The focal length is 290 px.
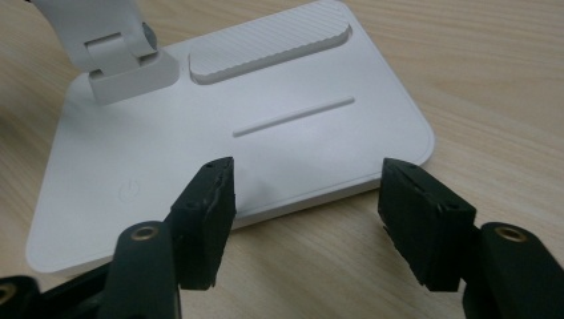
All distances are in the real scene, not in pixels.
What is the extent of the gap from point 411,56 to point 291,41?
66mm

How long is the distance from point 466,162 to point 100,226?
0.15 metres

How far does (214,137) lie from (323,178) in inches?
2.08

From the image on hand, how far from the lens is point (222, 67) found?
0.482ft

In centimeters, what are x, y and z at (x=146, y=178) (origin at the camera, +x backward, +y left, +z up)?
(-12.0, 5.6, -0.8)

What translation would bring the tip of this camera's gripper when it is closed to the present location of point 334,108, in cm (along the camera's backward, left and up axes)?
(-0.9, -1.3, 2.8)

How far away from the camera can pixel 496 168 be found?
113mm

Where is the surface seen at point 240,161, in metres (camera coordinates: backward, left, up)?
(-0.113, 0.016, -0.001)

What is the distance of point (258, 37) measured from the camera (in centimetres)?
16.2

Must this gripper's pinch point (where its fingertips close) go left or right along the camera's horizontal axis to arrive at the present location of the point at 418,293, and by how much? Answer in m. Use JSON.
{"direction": "right", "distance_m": 0.036}

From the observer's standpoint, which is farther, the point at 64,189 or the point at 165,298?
the point at 64,189

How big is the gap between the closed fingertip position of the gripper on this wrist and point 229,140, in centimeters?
3.6

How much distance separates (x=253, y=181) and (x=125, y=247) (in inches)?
2.22

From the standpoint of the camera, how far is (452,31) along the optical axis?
0.534 feet

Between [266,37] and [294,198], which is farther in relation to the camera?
[266,37]

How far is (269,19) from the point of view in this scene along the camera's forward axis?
6.76 inches

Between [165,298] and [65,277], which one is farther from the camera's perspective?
[65,277]

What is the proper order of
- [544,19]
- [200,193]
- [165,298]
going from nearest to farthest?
[165,298]
[200,193]
[544,19]

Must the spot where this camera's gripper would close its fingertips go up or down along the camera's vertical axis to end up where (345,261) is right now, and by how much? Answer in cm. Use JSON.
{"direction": "down", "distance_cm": 3.0}

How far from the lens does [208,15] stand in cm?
22.0

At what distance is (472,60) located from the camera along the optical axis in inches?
5.82

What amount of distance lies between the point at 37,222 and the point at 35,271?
2.0cm

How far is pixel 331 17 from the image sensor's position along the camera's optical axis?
16.3 centimetres

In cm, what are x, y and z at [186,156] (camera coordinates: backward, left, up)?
(-12.3, 4.0, 0.1)

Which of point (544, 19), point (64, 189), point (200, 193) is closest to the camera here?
point (200, 193)

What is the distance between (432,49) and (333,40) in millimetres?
56

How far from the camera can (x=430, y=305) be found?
0.09 m
